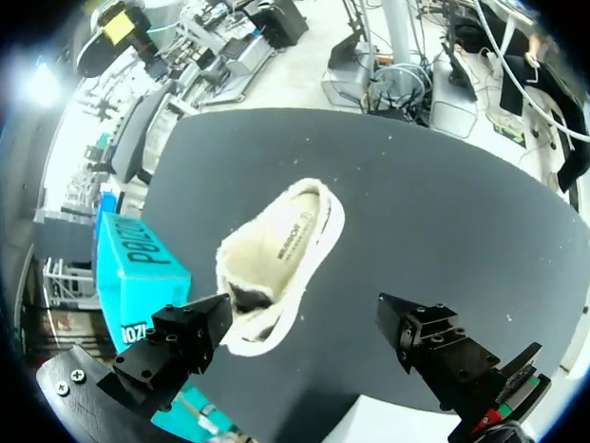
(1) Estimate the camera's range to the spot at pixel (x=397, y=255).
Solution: 21.3cm
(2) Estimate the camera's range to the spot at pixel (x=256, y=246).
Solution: 23.1cm
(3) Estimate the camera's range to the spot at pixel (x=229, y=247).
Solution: 19.6cm
